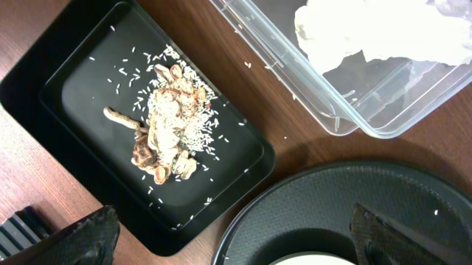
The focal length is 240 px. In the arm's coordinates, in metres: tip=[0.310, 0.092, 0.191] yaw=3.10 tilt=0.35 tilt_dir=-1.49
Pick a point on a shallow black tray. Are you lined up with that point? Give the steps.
Shallow black tray: at (57, 91)
Going straight down, the gripper lands at: (242, 142)
Offset right in the image ≈ -0.229 m
Offset up in the image ≈ 0.060 m
Image right, in the arm's axes = (cos(yaw), sin(yaw)) = (cos(3.10), sin(3.10)) = (-0.999, 0.042)
Image up, in the arm's axes = (-sin(yaw), cos(yaw)) = (-0.042, -0.999)
Move = offset right · image right + offset up · image up = -0.229 · (-0.999, 0.042) + 0.060 · (-0.042, -0.999) = (0.226, -0.070) m
New position = tip + move = (0.310, 0.092) + (0.226, -0.070) = (0.536, 0.022) m
Distance to move = √(0.226² + (-0.070)²) = 0.237 m
Lined up (within 0.02 m)? 0.237 ≥ 0.02, so no
